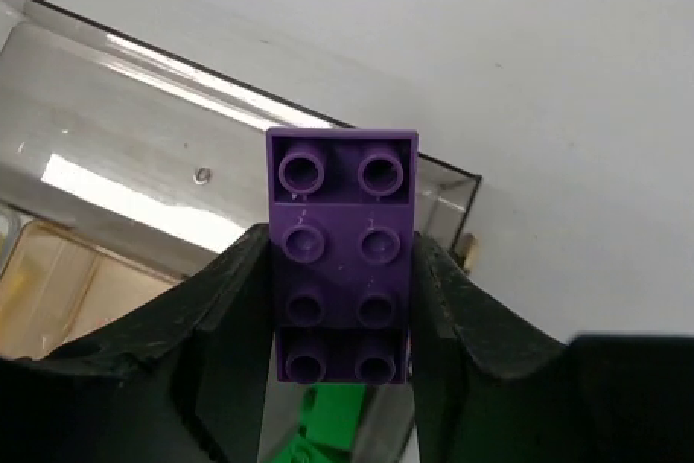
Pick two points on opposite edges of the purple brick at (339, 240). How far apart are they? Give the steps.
Actual span ≈ 5.9 cm
Endpoints: (337, 382), (342, 132)
Span in the image = √((342 − 337)² + (382 − 132)²) = 250 px
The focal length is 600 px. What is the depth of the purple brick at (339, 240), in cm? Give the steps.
Distance = focal length × actual span ÷ span in the image = 600 × 5.9 ÷ 250 = 14.2 cm
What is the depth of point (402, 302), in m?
0.138
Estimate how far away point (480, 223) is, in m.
0.293
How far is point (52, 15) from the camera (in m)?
0.282
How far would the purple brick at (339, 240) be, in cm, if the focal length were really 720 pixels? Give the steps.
Distance = focal length × actual span ÷ span in the image = 720 × 5.9 ÷ 250 = 17.0 cm
